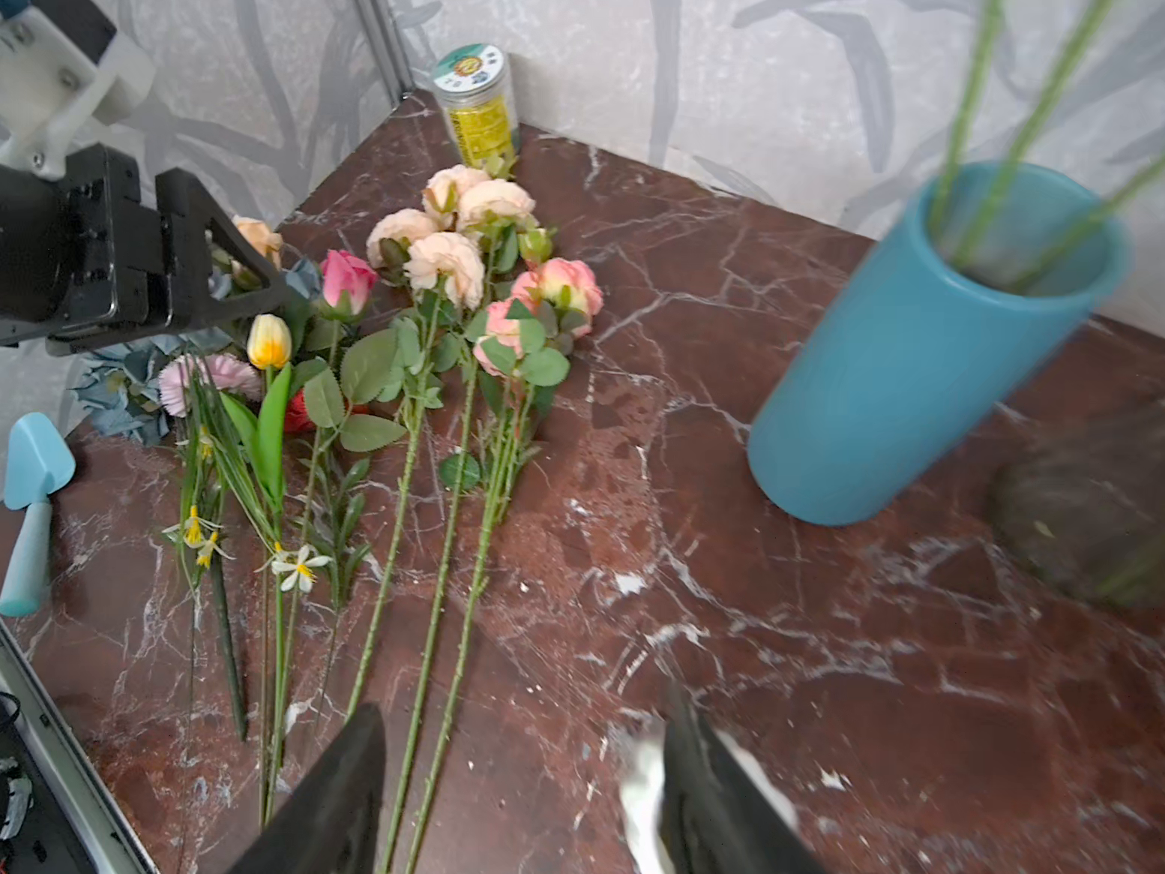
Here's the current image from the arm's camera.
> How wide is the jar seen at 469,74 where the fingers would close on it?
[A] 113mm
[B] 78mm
B
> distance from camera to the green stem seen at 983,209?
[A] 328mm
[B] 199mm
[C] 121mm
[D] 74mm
B
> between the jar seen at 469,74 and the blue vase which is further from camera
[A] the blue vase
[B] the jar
B
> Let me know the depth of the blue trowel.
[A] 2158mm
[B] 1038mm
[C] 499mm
C
